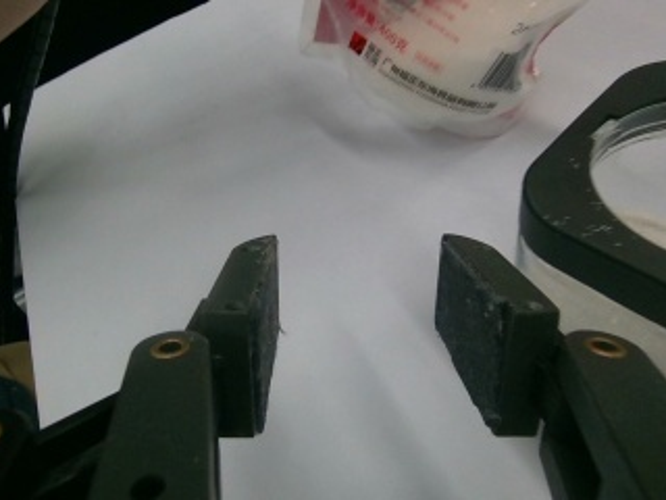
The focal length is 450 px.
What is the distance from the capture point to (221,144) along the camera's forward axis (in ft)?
0.983

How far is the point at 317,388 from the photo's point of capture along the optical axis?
0.185 meters

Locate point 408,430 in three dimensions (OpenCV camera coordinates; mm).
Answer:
(28, 66, 167)

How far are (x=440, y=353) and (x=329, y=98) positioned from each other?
0.189 m

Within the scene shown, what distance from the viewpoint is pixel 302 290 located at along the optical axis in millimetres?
216

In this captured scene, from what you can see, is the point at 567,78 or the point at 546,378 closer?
the point at 546,378

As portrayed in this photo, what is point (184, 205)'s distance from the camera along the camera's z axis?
0.896 ft

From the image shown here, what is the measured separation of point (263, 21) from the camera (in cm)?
38.8

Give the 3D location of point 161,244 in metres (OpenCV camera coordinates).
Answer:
(-0.099, -0.003, 0.258)

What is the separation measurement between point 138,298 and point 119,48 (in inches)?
12.18

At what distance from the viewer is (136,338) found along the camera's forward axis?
0.223 m

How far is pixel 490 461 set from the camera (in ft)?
0.505

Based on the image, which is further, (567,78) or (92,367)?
(567,78)

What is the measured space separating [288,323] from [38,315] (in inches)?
5.99

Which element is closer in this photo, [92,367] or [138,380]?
[138,380]

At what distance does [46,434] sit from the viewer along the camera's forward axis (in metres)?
0.061

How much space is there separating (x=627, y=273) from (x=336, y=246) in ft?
0.470

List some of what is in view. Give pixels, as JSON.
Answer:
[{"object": "container", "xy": [633, 219]}]
